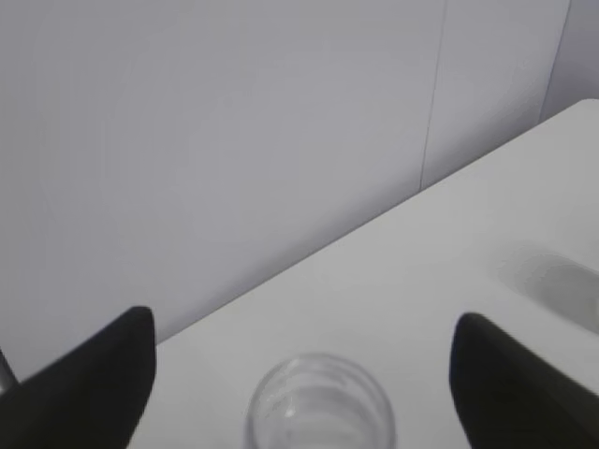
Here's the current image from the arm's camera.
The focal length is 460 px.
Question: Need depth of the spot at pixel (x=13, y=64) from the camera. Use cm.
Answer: About 20.3 centimeters

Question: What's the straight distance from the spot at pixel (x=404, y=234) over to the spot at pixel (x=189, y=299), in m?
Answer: About 0.213 meters

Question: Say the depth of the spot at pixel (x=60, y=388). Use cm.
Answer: About 7.8 centimeters

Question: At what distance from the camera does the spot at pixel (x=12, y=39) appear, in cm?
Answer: About 19.9 centimeters

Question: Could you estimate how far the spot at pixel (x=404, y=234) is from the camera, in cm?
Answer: About 44.5 centimeters

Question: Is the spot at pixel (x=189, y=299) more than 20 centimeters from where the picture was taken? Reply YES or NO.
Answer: YES

